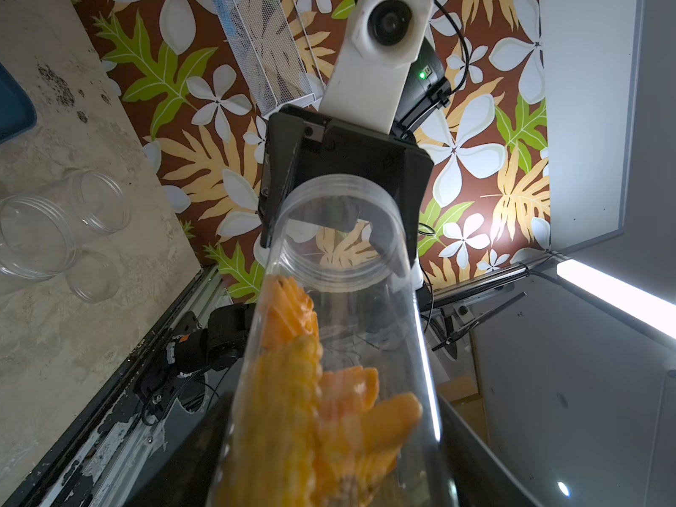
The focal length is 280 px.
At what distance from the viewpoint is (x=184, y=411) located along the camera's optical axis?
48.7 cm

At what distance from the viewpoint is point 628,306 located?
1.938ft

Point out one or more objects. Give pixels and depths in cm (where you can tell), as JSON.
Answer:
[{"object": "jar", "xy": [365, 316]}, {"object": "cookies", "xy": [291, 395], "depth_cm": 6.7}]

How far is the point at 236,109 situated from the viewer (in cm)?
65.6

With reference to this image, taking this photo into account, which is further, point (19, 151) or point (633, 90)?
point (633, 90)

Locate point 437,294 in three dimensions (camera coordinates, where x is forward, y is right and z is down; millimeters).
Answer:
(824, 282, 110)

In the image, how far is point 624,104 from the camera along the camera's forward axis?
0.76 meters

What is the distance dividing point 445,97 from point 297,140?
0.559 feet

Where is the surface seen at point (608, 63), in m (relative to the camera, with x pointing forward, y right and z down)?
(0.717, 0.669, -0.442)

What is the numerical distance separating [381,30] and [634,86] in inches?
39.61

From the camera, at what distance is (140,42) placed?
0.60 meters

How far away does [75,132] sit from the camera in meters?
0.43

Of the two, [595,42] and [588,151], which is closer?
[595,42]

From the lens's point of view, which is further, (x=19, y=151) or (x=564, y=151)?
(x=564, y=151)

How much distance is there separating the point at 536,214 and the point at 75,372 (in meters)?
1.01

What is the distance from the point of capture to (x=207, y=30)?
60.4 cm

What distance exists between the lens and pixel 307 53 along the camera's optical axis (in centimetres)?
63.1

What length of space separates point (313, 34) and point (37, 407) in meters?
0.73
